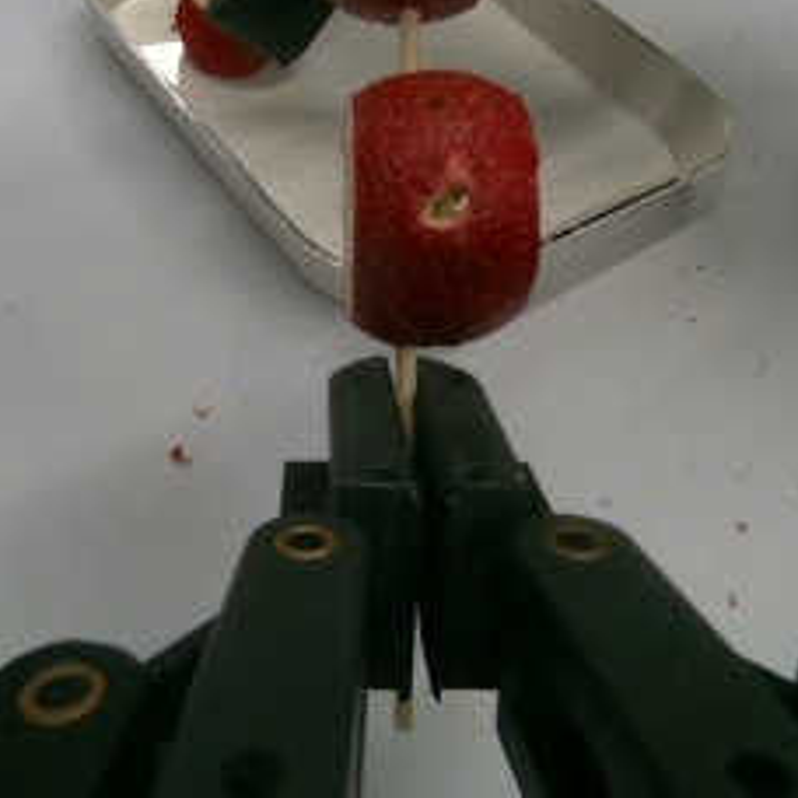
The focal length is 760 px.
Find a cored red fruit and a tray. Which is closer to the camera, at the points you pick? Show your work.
Cored red fruit: pixel (446, 155), depth ~ 7.4 cm
Tray: pixel (631, 120), depth ~ 23.7 cm
Depths: 7.4 < 23.7
Answer: cored red fruit
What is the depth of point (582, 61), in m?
0.247
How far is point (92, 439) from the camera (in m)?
0.142
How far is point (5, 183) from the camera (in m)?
0.175
